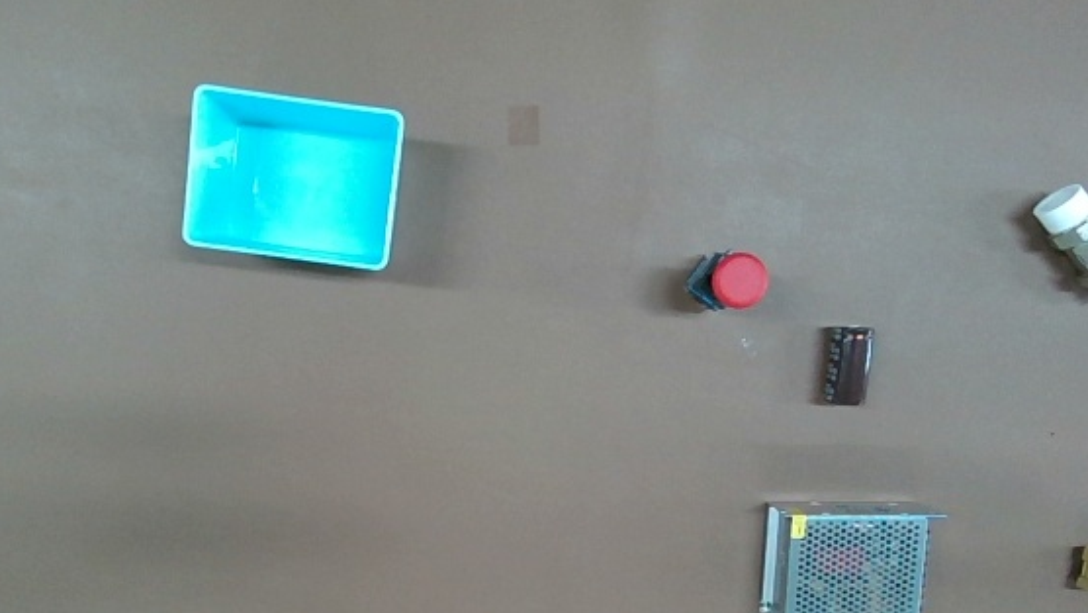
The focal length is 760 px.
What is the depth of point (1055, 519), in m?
0.630
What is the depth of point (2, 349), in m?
0.603
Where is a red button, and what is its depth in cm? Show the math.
Location: (740, 279)
Opposite edges: (711, 281), (768, 281)
Size in pixels = 768 - 711 = 57 px
Real size: about 4.0 cm
Distance from the camera = focal length * real size / size in pixels = 760 * 4.0 / 57 = 53.3 cm
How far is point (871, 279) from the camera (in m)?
0.595
